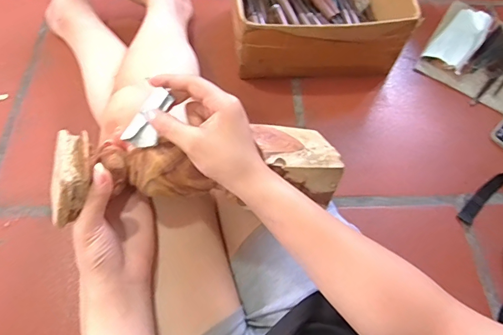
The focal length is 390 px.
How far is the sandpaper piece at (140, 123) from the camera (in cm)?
37.8
